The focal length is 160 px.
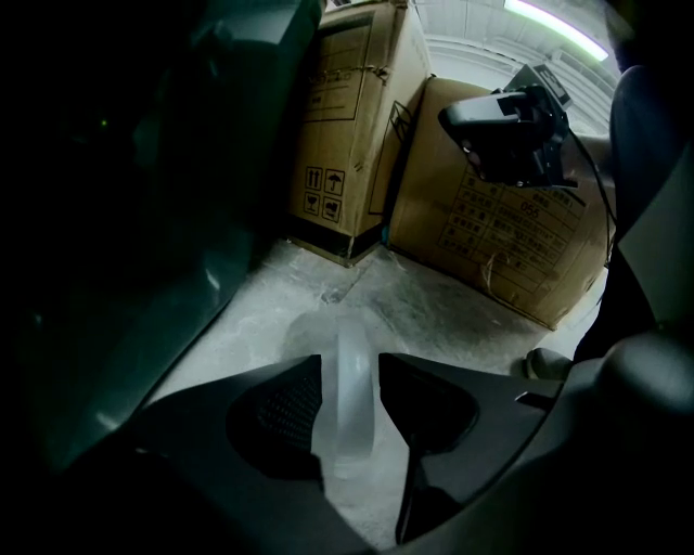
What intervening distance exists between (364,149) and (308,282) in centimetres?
25.2

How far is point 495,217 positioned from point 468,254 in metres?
0.11

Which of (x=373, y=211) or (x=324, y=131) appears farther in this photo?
(x=373, y=211)

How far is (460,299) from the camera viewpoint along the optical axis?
0.33 metres

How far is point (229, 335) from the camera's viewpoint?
185 mm

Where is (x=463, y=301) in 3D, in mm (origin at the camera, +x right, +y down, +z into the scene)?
(262, 57, 327)

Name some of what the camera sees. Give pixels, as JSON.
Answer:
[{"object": "bathtub wall", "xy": [131, 196]}]

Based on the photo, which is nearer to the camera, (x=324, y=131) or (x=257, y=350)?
(x=257, y=350)

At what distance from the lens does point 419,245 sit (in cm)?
41.0

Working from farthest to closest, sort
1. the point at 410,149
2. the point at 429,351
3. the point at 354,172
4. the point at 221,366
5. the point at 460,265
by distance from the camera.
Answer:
the point at 460,265 > the point at 410,149 > the point at 354,172 > the point at 429,351 > the point at 221,366

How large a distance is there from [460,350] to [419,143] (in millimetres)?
430

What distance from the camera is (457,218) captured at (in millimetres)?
328

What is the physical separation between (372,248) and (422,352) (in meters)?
0.29

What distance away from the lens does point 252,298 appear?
0.798ft

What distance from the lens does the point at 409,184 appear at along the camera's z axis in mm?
350

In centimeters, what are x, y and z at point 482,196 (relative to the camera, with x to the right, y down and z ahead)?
(29.0, -17.5, 27.6)

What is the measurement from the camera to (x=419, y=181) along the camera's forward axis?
33.5 centimetres

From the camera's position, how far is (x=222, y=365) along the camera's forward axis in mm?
152
